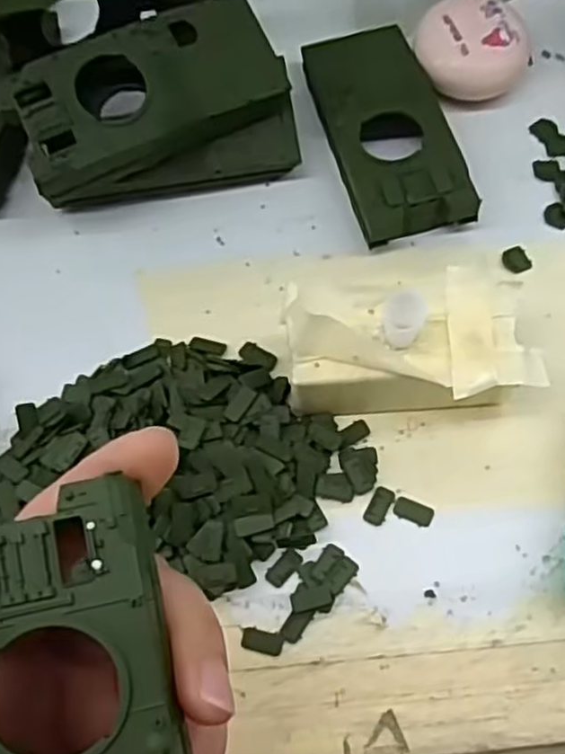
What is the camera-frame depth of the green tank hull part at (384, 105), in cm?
29.9
